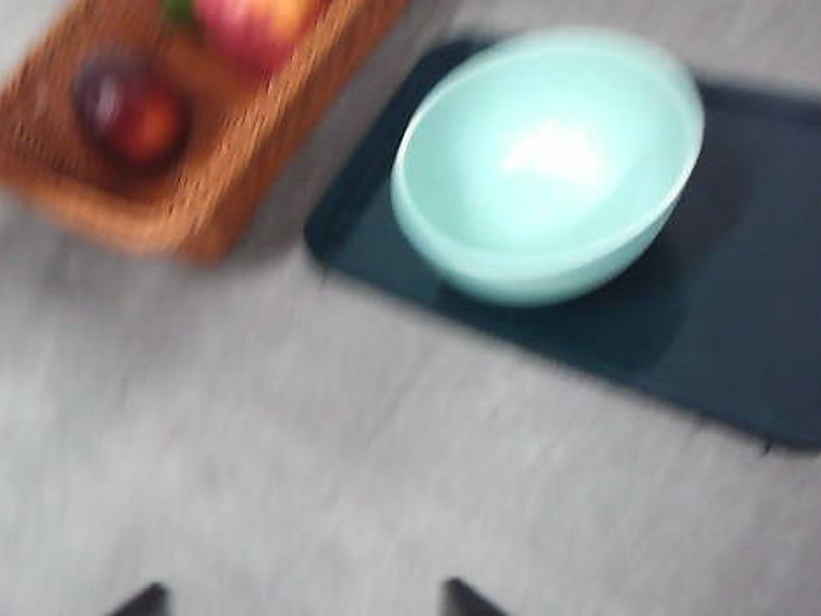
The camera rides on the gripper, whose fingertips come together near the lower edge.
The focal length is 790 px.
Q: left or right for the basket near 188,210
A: left
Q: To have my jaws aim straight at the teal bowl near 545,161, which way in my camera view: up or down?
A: up
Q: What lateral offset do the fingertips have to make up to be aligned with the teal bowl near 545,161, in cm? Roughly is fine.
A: right 12
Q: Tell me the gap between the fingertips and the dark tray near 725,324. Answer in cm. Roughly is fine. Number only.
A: 28
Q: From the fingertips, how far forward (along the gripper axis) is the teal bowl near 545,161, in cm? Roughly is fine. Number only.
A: 29
